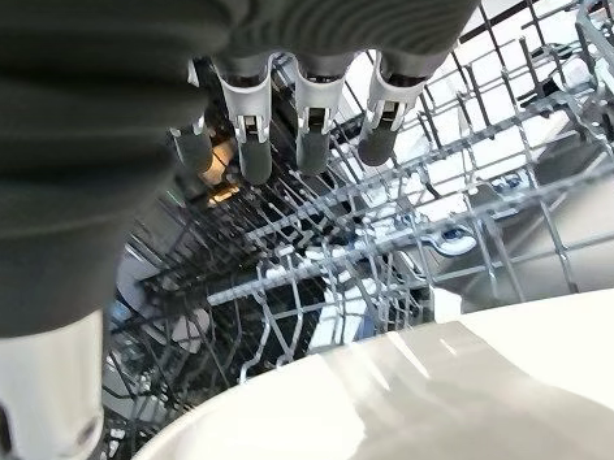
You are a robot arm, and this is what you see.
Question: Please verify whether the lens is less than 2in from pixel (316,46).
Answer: no

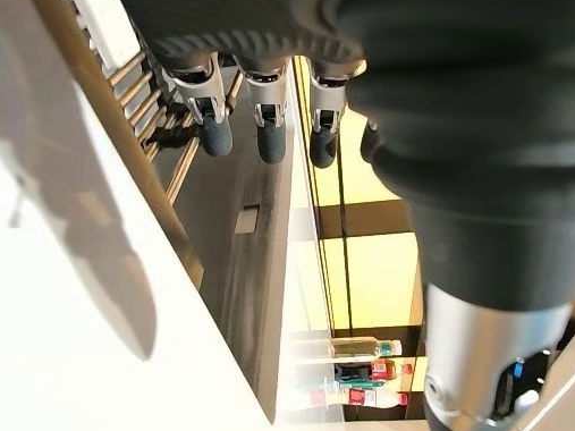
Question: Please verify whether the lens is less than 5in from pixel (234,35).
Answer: yes

